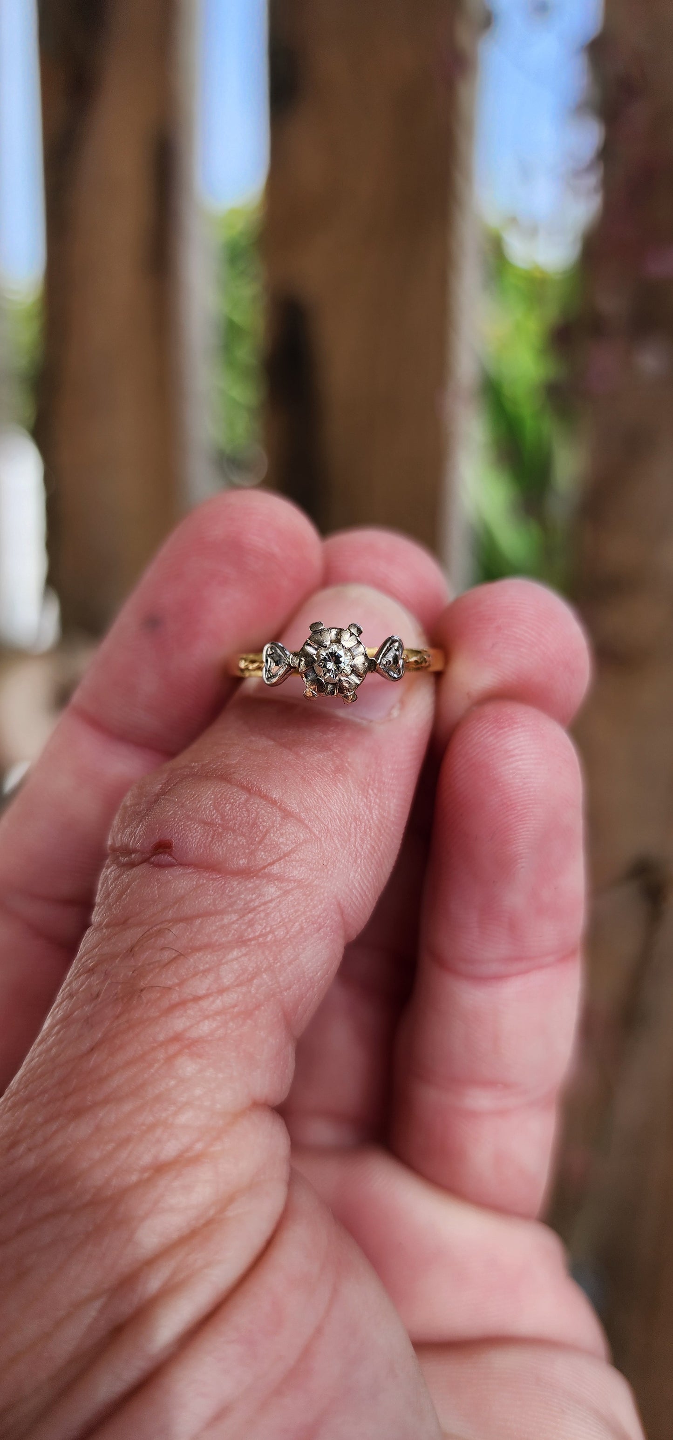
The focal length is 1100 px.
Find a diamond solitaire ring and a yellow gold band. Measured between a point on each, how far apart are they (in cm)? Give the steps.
Diamond solitaire ring: at (335, 661), depth ≈ 9.4 cm
Yellow gold band: at (410, 661), depth ≈ 9.8 cm
Difference in the image plane ≈ 0.7 cm
Depth difference = 9.8 − 9.4 = 0.4 cm
Distance = √(difference in the image plane² + depth difference²) = √(0.7² + 0.4²) = 0.8 cm
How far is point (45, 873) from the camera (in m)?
0.12
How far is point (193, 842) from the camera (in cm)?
8.7
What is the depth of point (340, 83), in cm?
13.6
